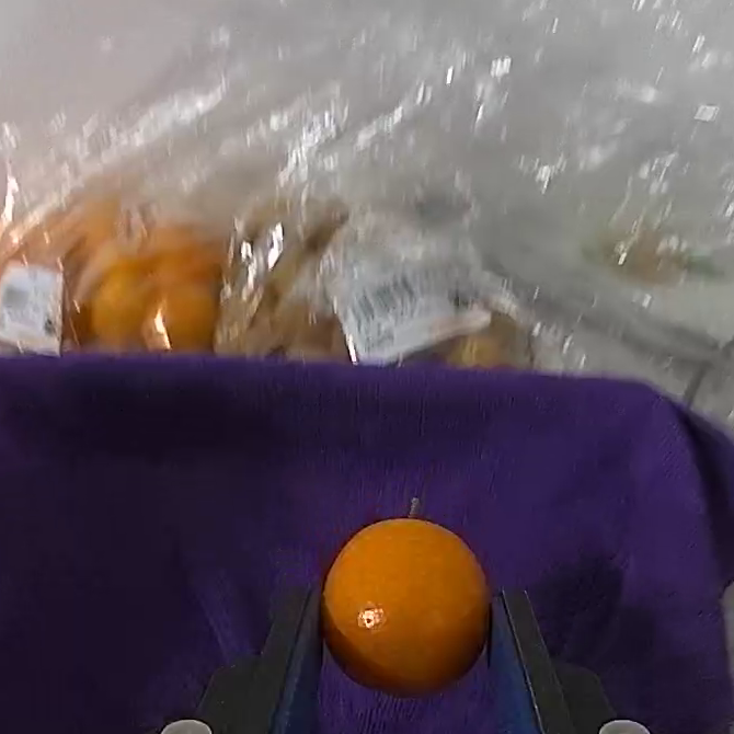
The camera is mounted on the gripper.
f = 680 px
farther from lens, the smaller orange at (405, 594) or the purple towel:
The purple towel.
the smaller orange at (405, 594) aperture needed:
0.029 metres.
